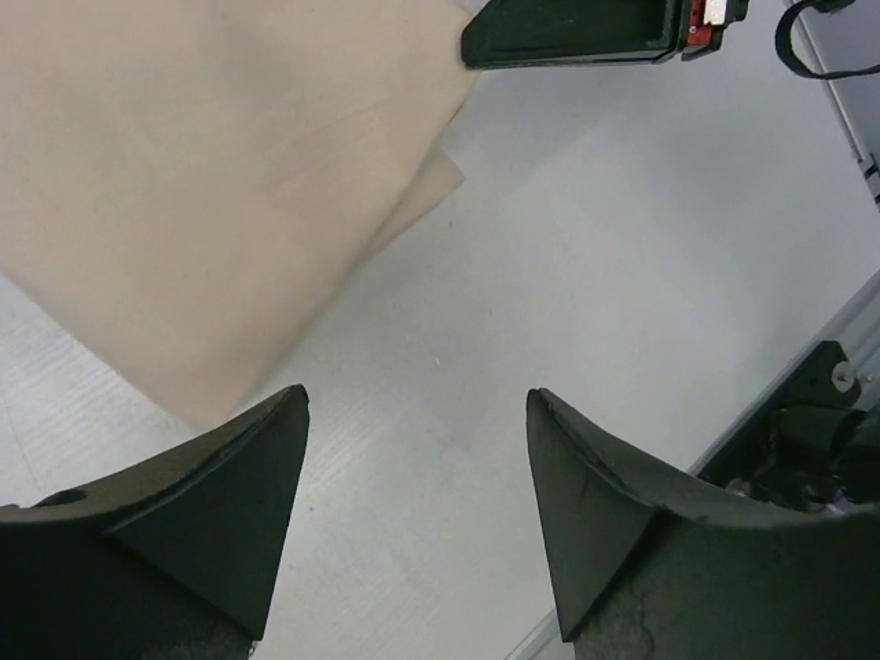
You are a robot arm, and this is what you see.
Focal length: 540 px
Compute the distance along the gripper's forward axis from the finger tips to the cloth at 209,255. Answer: 0.123m
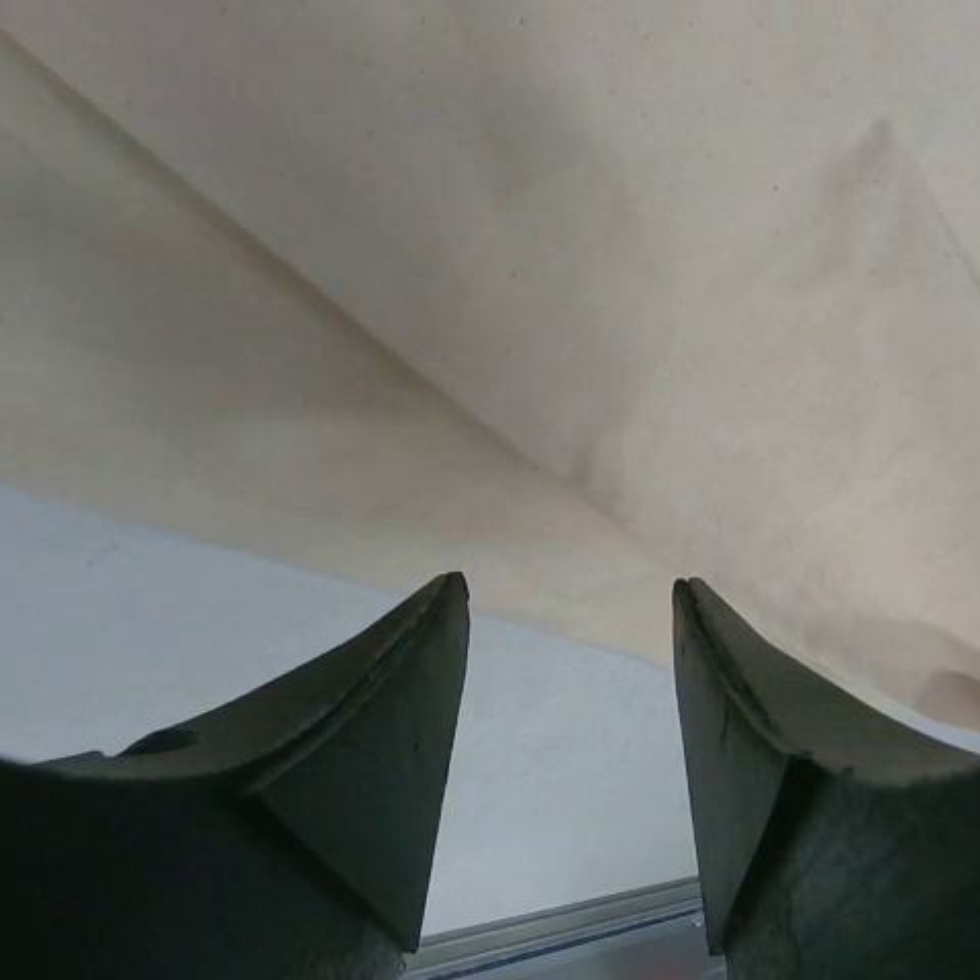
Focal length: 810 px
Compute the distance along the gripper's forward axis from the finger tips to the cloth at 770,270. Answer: 0.086m
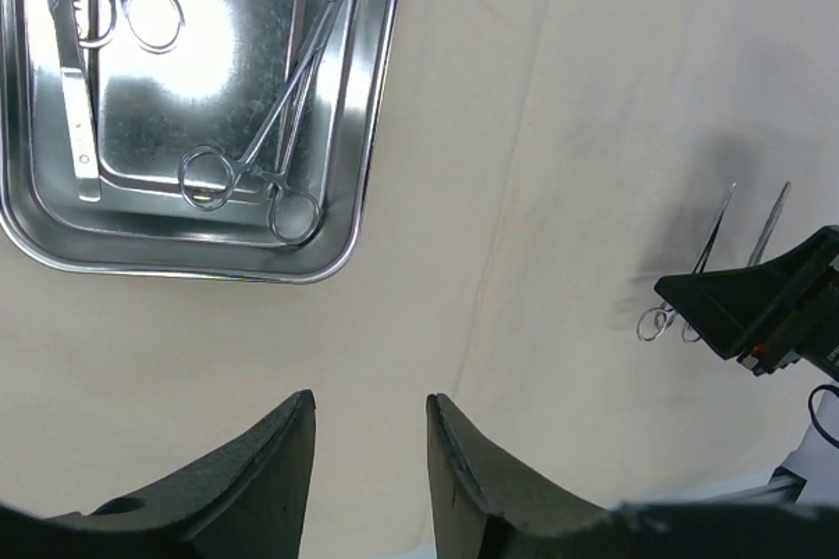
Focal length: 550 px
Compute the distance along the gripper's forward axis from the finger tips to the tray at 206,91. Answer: 0.180m
